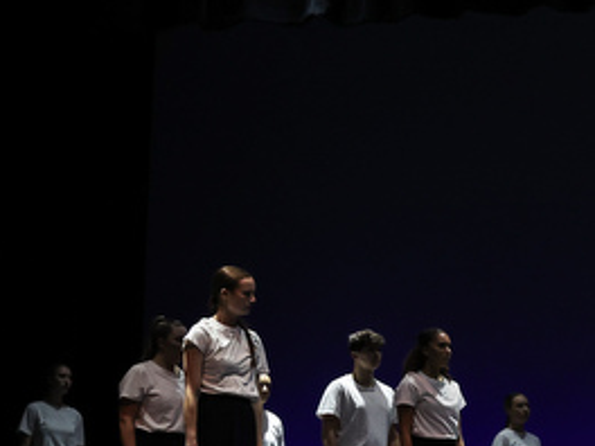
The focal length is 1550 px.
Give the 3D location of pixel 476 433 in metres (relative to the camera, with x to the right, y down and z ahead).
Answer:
(1.07, 1.26, 9.21)

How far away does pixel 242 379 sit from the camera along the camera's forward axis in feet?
21.1

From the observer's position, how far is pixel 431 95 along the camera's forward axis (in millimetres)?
9629

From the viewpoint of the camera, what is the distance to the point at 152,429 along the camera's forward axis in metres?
7.02

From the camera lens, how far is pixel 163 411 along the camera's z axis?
703 cm

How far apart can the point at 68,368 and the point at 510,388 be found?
2548 mm

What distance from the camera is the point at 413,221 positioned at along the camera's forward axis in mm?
9495

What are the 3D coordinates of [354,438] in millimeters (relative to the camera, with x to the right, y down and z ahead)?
(263, 986, 7115)

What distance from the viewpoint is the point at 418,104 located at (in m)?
9.64

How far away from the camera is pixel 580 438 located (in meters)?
8.91

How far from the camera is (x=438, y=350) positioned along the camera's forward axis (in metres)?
6.96

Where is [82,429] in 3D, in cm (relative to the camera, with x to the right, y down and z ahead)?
(-114, 110, 849)

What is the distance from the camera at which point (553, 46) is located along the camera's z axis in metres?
9.46
